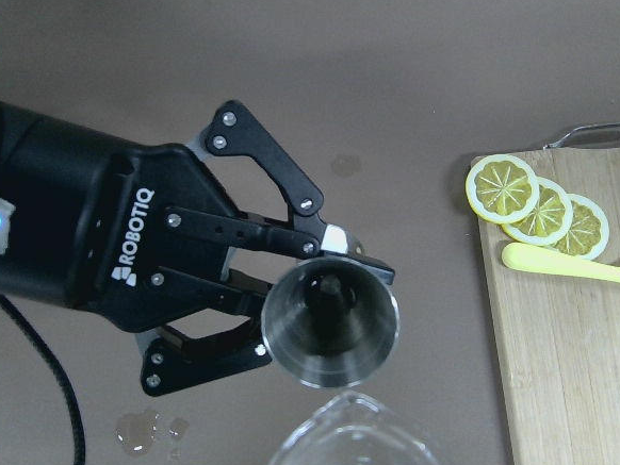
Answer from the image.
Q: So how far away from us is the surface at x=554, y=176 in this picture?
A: ~0.412 m
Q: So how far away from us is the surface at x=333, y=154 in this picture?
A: ~0.438 m
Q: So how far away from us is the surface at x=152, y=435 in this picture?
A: ~0.411 m
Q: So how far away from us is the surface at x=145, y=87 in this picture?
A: ~0.452 m
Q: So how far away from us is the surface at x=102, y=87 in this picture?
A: ~0.453 m
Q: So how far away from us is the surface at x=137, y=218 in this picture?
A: ~0.176 m
